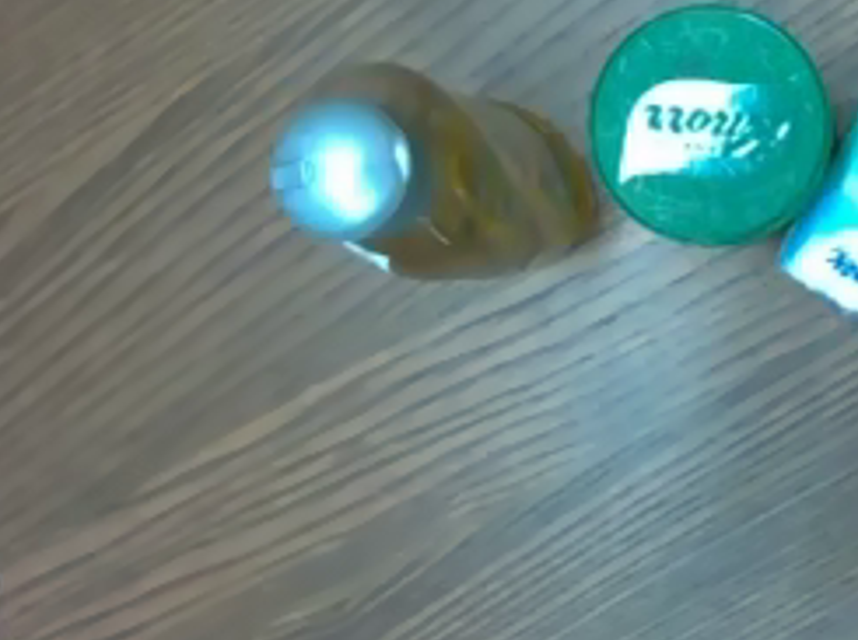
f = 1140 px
If this photo were mirrored by mistake, on which side of the green-lidded jar would the bottle @ (425, 173) appear, right or left?
a: right
b: left
Answer:
a
If the image were mirrored left-to-right, which side would the green-lidded jar be on relative to the bottle @ (425, 173), left or right?
a: right
b: left
Answer:
b
